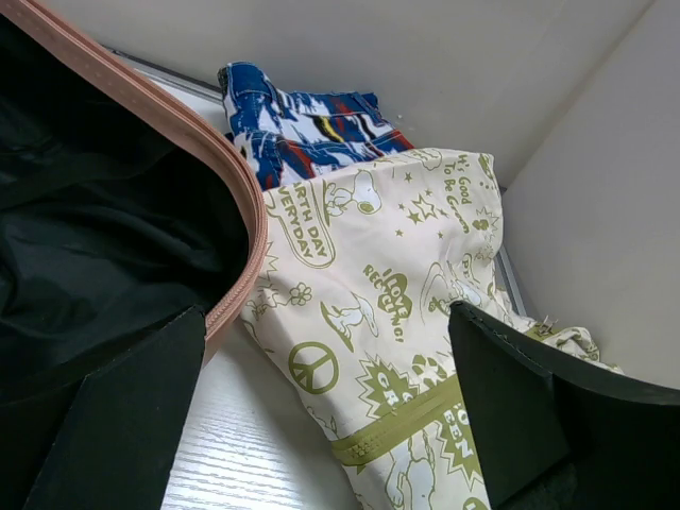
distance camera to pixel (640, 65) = 44 cm
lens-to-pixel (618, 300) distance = 38 cm
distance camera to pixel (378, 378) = 25 cm
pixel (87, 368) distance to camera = 9 cm
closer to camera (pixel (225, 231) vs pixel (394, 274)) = Pixel (225, 231)
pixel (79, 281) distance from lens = 24 cm
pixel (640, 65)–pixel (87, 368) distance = 55 cm
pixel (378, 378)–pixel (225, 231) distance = 12 cm
